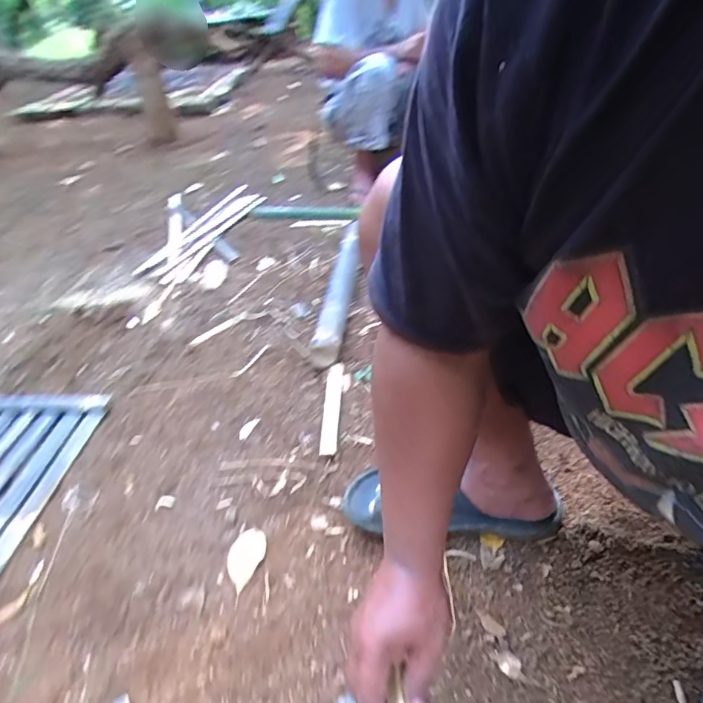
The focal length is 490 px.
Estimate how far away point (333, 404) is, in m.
0.902
